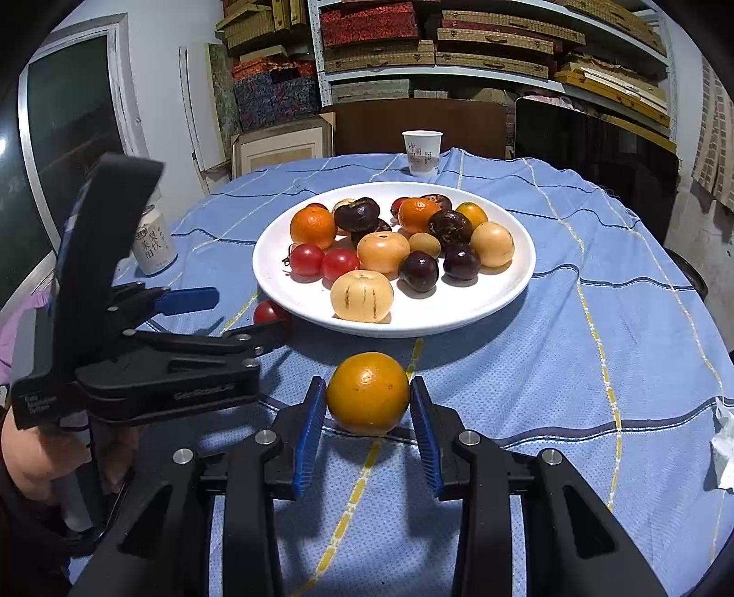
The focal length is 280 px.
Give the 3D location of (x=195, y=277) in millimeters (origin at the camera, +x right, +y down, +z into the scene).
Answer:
(-205, -42, 287)

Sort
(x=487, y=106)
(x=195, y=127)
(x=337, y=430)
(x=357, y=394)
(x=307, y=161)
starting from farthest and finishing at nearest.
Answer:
(x=195, y=127) > (x=487, y=106) > (x=307, y=161) > (x=337, y=430) > (x=357, y=394)

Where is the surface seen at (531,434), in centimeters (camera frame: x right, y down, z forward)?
(9.2, 6.9, 13.1)

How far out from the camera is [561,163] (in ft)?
3.006

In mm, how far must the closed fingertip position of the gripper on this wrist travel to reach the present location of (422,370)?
60

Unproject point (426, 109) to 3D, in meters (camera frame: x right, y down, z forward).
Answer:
(0.269, -0.943, 1.038)

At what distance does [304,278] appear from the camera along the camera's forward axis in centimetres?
24.5

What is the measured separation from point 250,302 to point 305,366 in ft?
0.328

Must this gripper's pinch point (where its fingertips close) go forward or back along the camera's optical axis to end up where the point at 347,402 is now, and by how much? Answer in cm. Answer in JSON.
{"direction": "back", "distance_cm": 1.9}

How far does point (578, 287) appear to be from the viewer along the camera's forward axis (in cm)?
21.8

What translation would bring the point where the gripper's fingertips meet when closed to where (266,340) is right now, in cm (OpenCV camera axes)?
(-6.0, -2.1, 2.5)

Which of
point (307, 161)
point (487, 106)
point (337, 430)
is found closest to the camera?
point (337, 430)

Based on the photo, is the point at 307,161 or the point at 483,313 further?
the point at 307,161

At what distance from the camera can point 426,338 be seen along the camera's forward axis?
196 mm

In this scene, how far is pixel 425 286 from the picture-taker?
0.210 meters

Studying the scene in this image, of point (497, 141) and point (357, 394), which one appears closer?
point (357, 394)

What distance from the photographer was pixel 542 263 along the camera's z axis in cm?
24.2

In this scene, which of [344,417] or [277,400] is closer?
[344,417]

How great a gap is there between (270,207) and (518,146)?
114.0 cm

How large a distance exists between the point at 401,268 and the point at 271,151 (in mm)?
1459

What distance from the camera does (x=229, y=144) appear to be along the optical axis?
1329 mm

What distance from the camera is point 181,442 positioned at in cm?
14.4

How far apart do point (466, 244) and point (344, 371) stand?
16.2 cm

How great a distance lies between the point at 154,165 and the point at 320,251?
0.551ft

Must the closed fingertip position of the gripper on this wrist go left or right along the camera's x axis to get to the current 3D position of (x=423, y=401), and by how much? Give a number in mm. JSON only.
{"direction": "right", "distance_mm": 19}

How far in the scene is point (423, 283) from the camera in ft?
0.684

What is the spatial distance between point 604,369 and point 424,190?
0.285 metres
